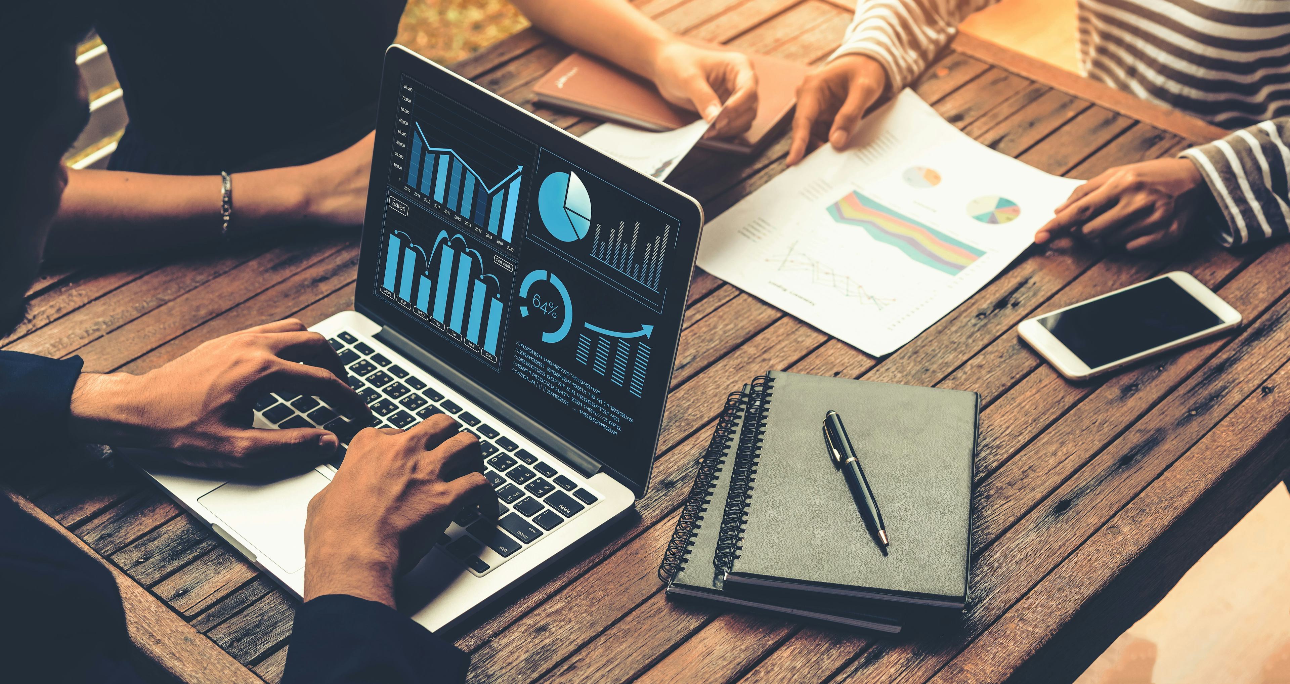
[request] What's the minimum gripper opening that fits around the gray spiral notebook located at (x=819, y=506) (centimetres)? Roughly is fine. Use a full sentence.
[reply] From the image, the width of the gray spiral notebook located at (x=819, y=506) is estimated at 15 cm.
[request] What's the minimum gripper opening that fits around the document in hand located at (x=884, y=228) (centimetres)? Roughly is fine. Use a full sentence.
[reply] From the image, the width of the document in hand located at (x=884, y=228) is estimated at 17 cm.
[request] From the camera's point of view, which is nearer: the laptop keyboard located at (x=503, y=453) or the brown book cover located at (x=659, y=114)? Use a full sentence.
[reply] Checking the laptop keyboard located at (x=503, y=453) against the brown book cover located at (x=659, y=114), the one with less depth is the laptop keyboard.
